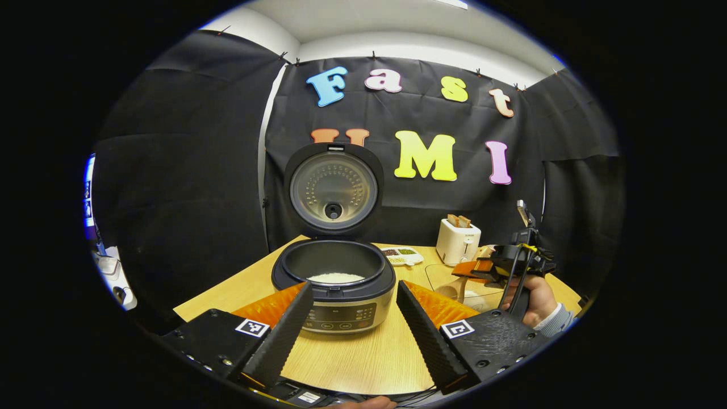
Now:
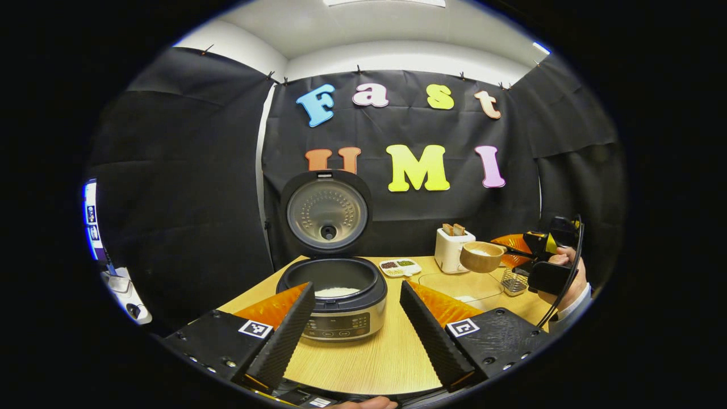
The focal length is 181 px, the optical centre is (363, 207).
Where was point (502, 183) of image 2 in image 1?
[508, 180]
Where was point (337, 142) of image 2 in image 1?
[345, 123]
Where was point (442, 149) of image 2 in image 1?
[452, 139]
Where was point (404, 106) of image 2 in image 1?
[417, 94]
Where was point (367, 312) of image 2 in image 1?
[373, 303]
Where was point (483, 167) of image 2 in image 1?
[491, 162]
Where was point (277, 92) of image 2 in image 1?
[287, 72]
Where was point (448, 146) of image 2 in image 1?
[458, 138]
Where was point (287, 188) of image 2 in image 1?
[293, 160]
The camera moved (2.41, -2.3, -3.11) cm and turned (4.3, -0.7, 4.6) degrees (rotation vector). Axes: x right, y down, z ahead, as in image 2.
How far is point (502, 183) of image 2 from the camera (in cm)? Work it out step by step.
Same point in image 1: (508, 180)
Lens distortion: too large to triangulate
Depth ≈ 78.5 cm
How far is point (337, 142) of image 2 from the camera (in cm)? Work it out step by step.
Same point in image 1: (345, 123)
Lens distortion: too large to triangulate
Depth ≈ 90.7 cm
